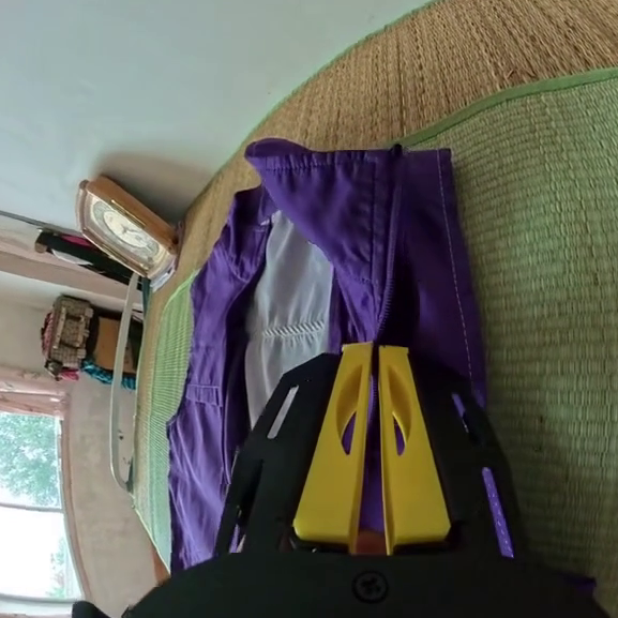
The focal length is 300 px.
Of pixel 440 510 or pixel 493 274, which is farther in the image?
pixel 493 274

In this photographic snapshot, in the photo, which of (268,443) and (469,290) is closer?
(268,443)

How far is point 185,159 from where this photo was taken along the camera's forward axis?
0.596 metres

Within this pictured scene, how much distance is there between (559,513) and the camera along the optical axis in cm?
7.7

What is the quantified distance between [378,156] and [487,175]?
0.066 meters

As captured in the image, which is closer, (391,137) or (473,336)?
(473,336)

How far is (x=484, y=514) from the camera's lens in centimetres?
4.8

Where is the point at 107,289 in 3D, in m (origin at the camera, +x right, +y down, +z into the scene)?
(-1.216, -0.150, 1.633)

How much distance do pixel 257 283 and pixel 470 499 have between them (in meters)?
0.295

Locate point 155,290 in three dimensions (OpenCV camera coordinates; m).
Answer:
(-0.486, -0.068, 0.908)

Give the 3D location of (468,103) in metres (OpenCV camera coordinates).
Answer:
(0.107, -0.159, 0.175)

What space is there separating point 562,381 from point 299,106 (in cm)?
45.8

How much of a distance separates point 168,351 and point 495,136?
26.62 inches

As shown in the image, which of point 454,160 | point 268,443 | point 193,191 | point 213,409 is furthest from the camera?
point 193,191

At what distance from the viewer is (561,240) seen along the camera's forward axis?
0.358 feet

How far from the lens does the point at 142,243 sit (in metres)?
0.806

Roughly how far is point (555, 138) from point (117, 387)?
3.769 ft

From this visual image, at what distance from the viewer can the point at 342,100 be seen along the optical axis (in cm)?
30.8

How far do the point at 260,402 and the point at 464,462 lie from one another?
231 millimetres

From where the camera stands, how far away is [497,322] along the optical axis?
0.128 meters

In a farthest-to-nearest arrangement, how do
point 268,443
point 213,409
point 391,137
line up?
point 213,409 > point 391,137 > point 268,443

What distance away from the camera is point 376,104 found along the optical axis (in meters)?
0.259

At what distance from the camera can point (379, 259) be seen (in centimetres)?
14.9
